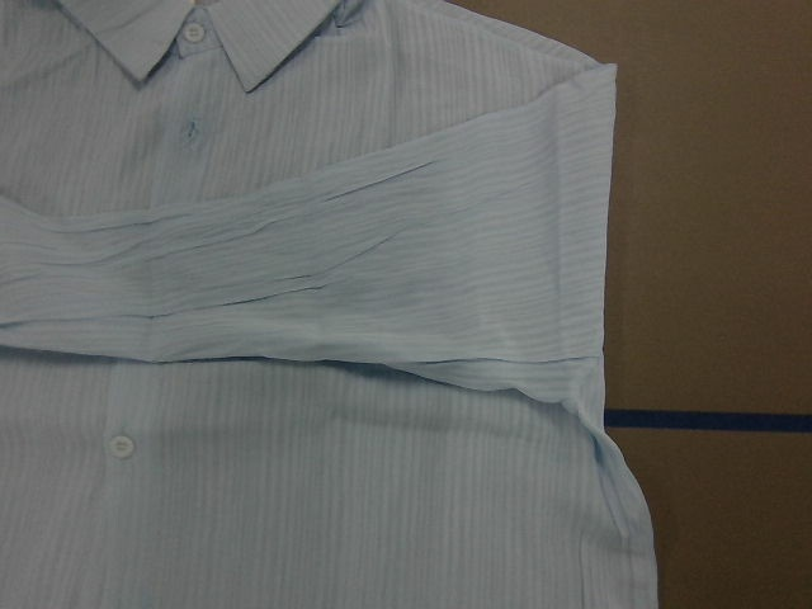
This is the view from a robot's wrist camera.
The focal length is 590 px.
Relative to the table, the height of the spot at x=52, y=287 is 0.017 m.
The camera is 0.330 m above the table.
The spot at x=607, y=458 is 0.015 m above the table.
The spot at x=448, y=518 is 0.000 m above the table.
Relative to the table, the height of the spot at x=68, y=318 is 0.017 m.
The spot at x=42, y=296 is 0.018 m above the table.
